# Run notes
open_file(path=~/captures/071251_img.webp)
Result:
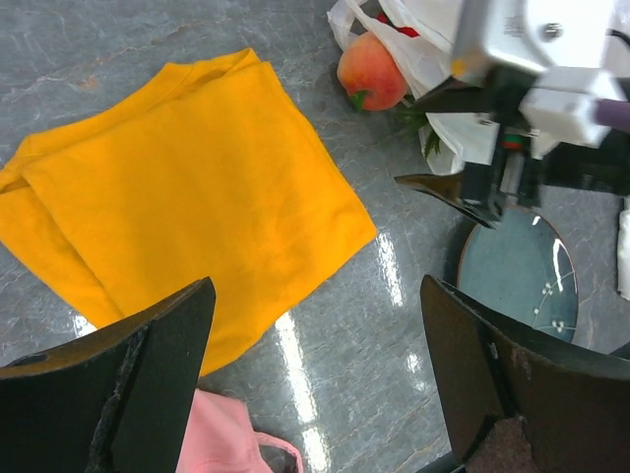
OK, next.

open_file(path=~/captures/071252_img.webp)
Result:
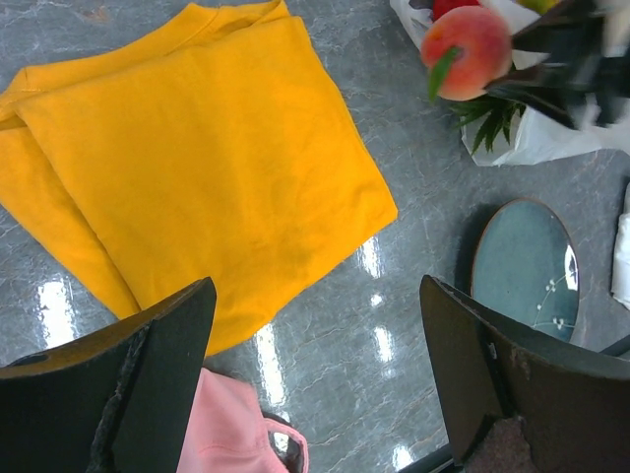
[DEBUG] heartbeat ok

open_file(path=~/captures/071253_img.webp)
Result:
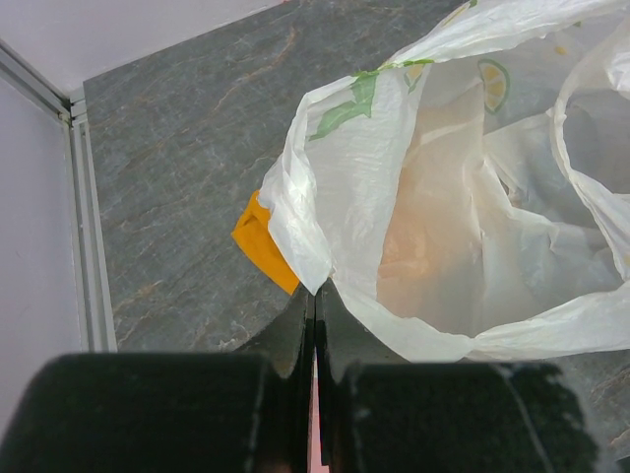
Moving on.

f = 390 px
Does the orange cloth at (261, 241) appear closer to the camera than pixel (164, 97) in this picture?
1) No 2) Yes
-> 2
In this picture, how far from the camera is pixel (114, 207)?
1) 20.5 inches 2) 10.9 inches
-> 1
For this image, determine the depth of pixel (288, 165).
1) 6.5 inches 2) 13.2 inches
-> 1
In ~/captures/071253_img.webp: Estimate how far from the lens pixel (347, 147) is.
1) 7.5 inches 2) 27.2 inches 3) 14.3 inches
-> 1
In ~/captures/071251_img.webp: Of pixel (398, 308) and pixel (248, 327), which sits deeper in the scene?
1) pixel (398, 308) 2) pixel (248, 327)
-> 1
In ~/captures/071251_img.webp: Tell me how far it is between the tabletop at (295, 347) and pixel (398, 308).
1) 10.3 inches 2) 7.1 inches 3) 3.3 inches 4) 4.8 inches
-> 4
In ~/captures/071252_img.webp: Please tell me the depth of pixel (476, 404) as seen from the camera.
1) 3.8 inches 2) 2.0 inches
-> 1
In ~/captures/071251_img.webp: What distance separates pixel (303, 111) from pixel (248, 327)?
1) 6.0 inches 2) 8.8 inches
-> 2
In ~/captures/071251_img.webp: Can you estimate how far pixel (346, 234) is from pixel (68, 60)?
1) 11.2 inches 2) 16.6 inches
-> 1
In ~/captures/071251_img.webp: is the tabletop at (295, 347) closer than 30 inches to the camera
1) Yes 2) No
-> 1
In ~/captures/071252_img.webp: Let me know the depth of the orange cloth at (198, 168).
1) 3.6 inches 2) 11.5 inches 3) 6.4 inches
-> 2
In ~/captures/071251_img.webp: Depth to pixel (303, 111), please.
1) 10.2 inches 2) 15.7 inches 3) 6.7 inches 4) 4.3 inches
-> 2
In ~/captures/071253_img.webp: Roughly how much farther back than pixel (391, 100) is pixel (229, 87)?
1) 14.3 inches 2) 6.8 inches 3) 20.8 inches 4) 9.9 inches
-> 1
